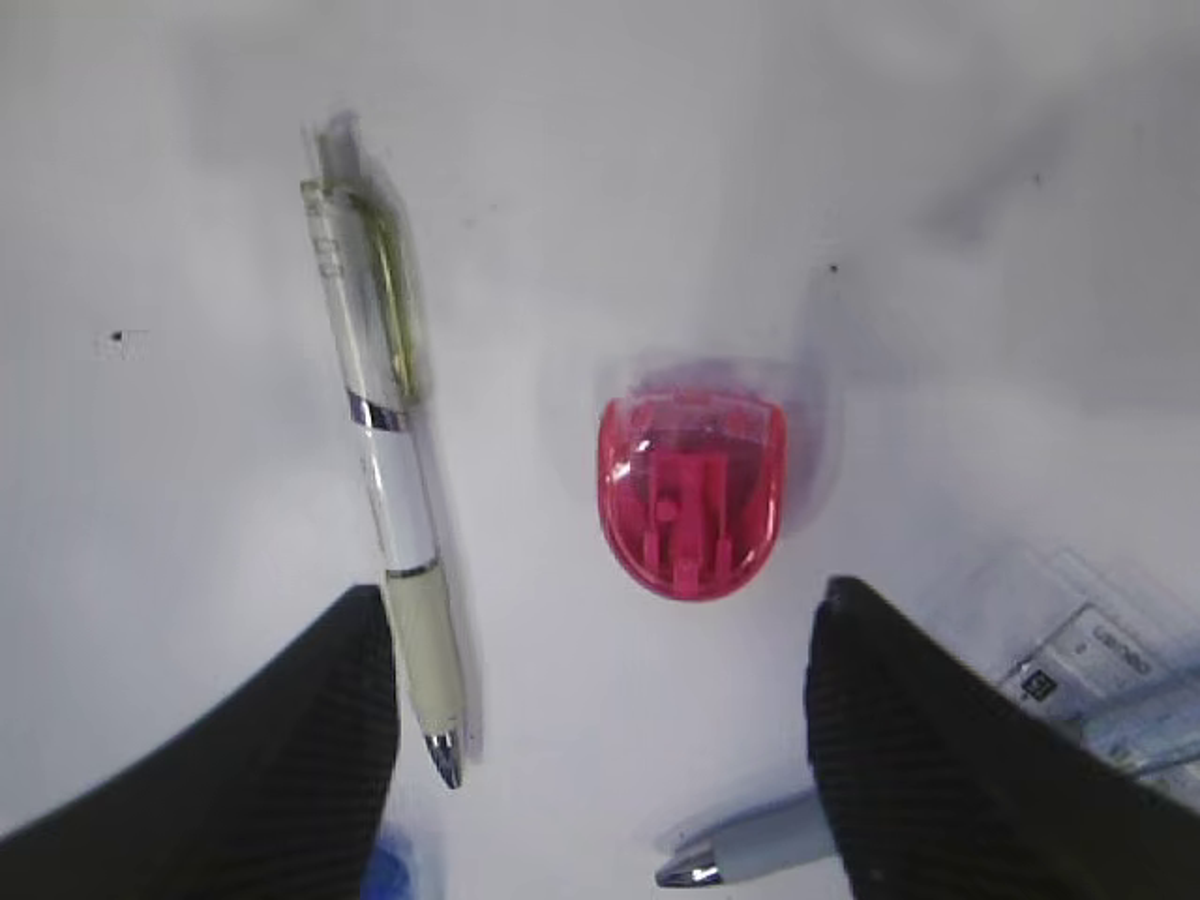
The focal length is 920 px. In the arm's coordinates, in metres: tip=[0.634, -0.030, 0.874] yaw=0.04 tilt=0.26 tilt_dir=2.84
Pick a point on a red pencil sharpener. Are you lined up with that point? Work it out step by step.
Red pencil sharpener: at (694, 460)
Where the gripper would land: (664, 443)
Gap right in the image ≈ 0.006 m
Gap up in the image ≈ -0.003 m
Image right, in the arm's axes = (cos(yaw), sin(yaw)) = (cos(0.04), sin(0.04)) = (0.999, 0.040)
Image up, in the arm's axes = (-sin(yaw), cos(yaw)) = (-0.040, 0.999)
Move = gap right × image right + gap up × image up = 0.006 × (0.999, 0.040) + (-0.003) × (-0.040, 0.999) = (0.006, -0.003) m
Goal = tip + move = (0.634, -0.030) + (0.006, -0.003) = (0.640, -0.033) m
Distance to move = √(0.006² + (-0.003)²) = 0.007 m
Lined up (within 0.02 m)? 0.007 < 0.02, so yes
